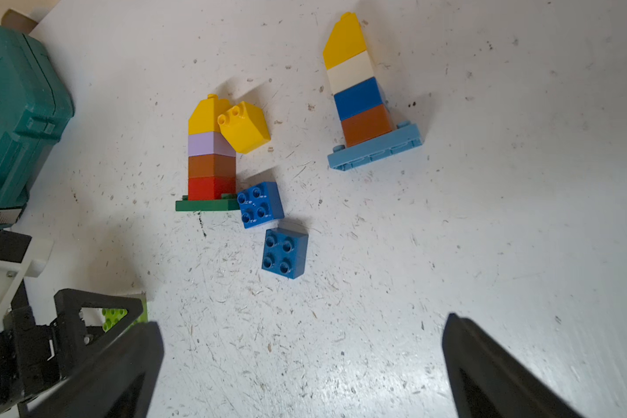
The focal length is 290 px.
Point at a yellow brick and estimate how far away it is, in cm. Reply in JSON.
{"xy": [244, 130], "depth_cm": 26.3}
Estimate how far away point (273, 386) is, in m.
0.258
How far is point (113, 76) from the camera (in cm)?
39.8
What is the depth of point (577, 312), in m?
0.176
